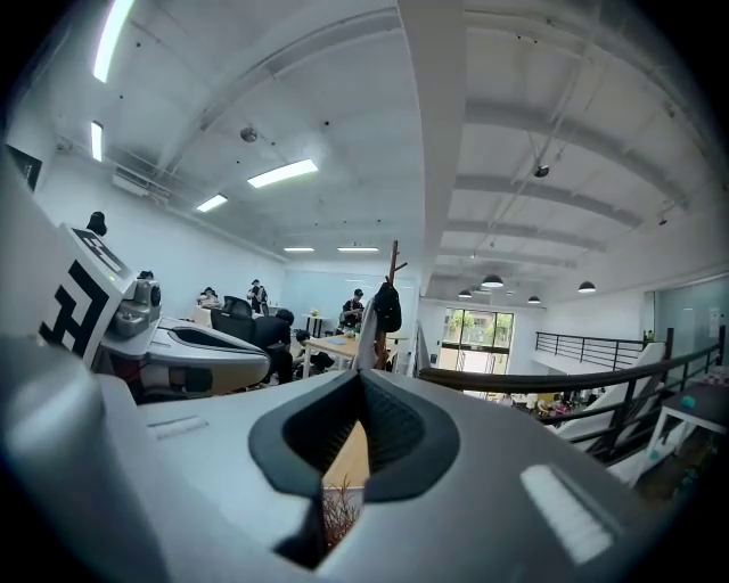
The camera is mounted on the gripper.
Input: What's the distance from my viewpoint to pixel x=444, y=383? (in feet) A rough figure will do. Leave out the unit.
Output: 2
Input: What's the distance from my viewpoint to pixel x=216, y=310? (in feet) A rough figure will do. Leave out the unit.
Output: 4
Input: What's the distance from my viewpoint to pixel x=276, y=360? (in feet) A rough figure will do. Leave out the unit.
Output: 5
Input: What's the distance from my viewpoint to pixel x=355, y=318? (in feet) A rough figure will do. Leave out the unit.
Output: 11
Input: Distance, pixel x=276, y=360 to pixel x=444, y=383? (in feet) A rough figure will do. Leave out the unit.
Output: 5
